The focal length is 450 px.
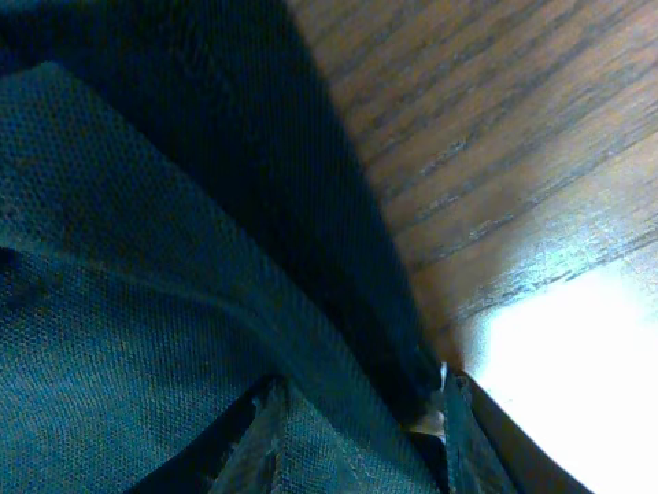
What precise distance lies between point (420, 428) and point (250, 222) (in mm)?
59

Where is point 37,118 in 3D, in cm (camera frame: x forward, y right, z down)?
(7.2, -4.5, -2.0)

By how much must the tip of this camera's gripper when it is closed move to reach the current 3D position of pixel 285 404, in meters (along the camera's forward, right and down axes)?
(0.000, -0.017, -0.001)

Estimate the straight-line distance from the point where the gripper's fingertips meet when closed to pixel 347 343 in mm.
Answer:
15

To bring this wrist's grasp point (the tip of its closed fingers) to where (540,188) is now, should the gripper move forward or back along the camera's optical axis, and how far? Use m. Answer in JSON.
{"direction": "back", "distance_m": 0.020}

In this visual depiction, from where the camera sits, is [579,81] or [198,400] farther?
[198,400]

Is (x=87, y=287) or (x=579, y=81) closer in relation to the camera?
(x=579, y=81)

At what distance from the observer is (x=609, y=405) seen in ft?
0.29

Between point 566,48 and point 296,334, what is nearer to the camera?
point 566,48

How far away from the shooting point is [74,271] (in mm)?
89

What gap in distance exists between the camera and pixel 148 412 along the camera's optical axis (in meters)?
0.10

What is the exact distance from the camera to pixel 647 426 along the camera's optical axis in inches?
3.51

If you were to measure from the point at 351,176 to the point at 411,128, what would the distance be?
1.3cm

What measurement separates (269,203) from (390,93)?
0.03 metres

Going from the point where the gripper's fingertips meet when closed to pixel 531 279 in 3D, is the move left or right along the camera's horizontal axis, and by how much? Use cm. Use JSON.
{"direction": "right", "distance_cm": 3.1}

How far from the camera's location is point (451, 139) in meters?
0.07

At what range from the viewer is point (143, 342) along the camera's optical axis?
9.3 centimetres

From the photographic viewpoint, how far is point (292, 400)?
9.5cm

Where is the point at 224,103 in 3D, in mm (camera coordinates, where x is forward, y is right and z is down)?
(78, -18, -25)

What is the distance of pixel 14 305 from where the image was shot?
3.65 inches

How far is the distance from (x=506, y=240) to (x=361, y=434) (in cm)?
5.2

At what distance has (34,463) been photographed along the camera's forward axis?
112mm

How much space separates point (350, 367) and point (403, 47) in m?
0.06

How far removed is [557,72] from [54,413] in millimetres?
122

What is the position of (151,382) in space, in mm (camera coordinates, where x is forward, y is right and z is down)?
(96, -37, 28)
